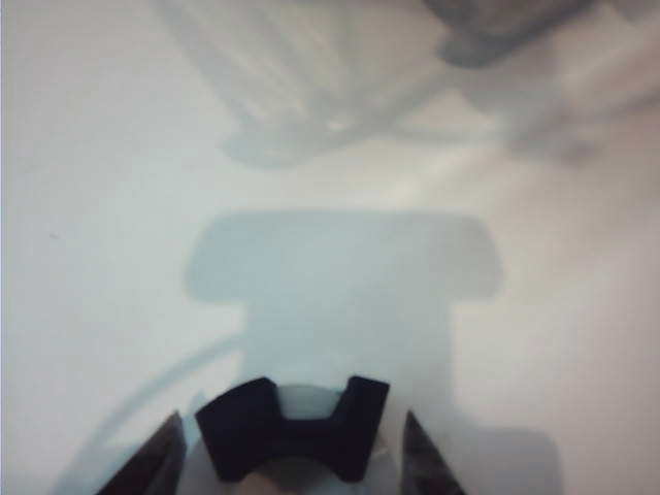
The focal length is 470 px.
[INFO] pixel (494, 447) depth (from camera) (centimetres): 11.9
[INFO] pixel (360, 110) to pixel (424, 330) dist (centimetres): 6.8
[INFO] pixel (473, 208) depth (from camera) (centimetres): 13.7
[INFO] viewer distance to pixel (537, 70) (centimetres): 15.3
[INFO] viewer distance to pixel (252, 246) (centimetres): 12.8
